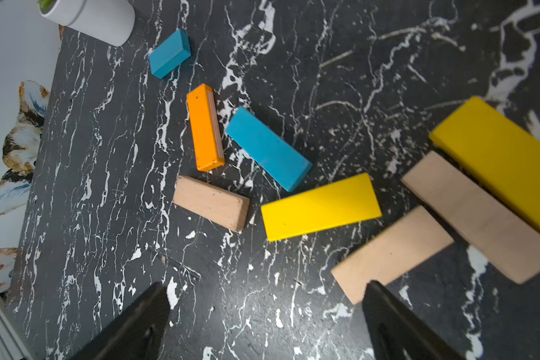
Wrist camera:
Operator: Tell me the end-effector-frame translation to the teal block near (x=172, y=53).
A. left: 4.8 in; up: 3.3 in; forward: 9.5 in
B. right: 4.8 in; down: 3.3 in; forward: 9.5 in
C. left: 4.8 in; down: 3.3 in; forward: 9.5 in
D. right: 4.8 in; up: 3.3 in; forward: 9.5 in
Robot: A
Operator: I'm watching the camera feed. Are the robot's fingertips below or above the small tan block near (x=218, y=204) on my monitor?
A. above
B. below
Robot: B
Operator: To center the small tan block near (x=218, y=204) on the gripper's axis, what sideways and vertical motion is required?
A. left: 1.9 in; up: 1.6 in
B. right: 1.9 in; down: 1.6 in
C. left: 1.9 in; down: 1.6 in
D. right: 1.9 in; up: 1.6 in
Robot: C
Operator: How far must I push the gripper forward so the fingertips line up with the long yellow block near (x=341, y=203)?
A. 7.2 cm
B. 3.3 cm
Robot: A
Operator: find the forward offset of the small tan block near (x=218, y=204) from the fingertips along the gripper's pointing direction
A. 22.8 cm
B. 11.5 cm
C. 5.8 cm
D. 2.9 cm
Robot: B
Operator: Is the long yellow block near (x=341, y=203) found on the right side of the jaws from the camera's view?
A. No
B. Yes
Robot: B
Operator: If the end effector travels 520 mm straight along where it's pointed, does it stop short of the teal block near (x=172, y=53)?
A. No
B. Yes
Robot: A
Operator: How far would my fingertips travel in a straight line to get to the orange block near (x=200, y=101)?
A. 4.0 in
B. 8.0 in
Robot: B
